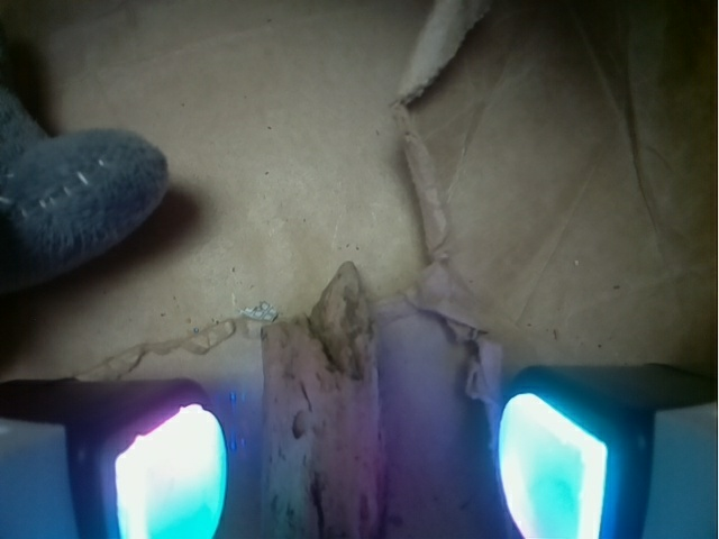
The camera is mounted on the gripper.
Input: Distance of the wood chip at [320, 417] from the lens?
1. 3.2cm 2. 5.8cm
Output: 2
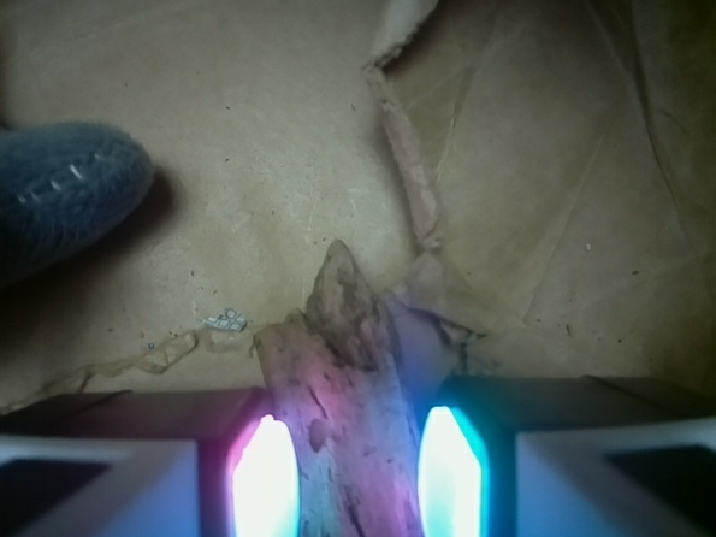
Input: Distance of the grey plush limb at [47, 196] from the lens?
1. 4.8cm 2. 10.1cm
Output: 1
